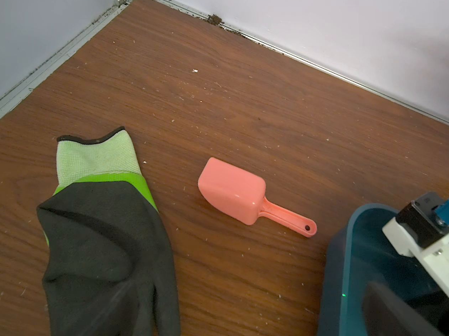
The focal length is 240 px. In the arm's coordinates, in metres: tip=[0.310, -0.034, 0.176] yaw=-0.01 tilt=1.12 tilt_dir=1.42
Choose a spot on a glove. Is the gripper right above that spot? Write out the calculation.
Glove: pixel (102, 235)
Going straight down, the gripper lands at: (195, 317)
Offset right in the image: about -0.095 m
Offset up in the image: about 0.057 m
Image right, in the arm's axes = (cos(yaw), sin(yaw)) = (cos(-0.01), sin(-0.01)) = (1.000, -0.010)
Image up, in the arm's axes = (-sin(yaw), cos(yaw)) = (0.010, 1.000)
Move = offset right * image right + offset up * image up = -0.095 * (1.000, -0.010) + 0.057 * (0.010, 1.000) = (-0.094, 0.058) m
New position = tip + move = (0.310, -0.034) + (-0.094, 0.058) = (0.216, 0.024) m
Length of the move = sqrt((-0.094)^2 + 0.058^2) = 0.110 m
Lined up (within 0.02 m)? 0.110 >= 0.02, so no
